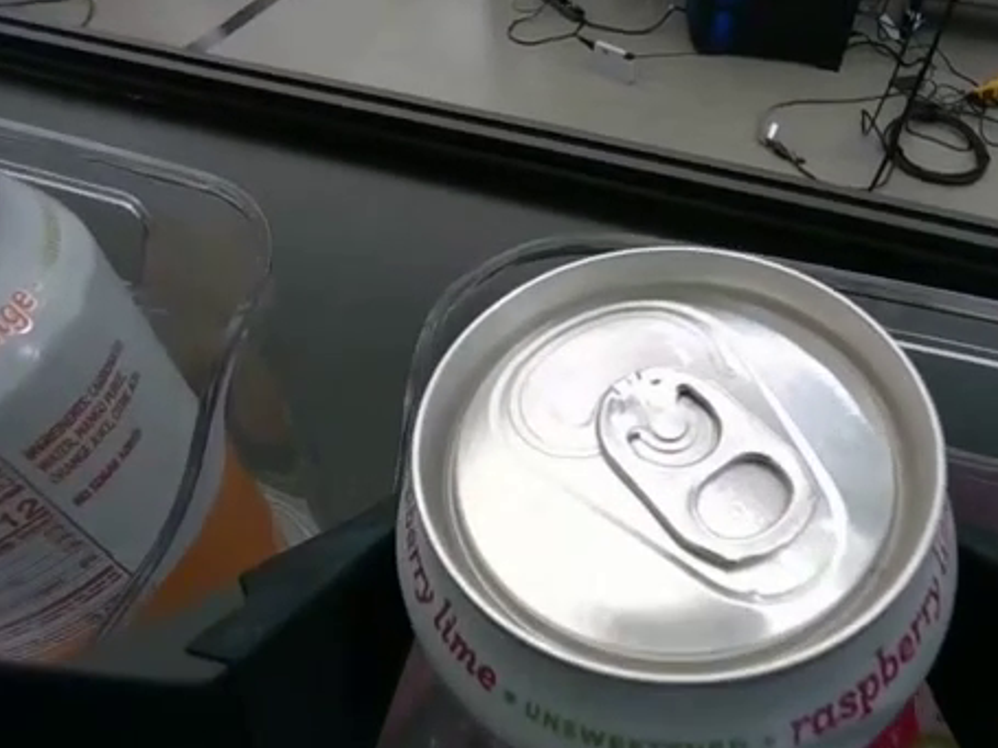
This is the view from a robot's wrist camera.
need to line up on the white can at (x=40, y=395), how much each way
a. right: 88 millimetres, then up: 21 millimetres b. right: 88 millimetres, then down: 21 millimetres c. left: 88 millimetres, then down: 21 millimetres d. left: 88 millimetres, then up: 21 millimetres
d
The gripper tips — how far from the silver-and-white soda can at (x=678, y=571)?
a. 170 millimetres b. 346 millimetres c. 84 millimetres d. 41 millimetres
d
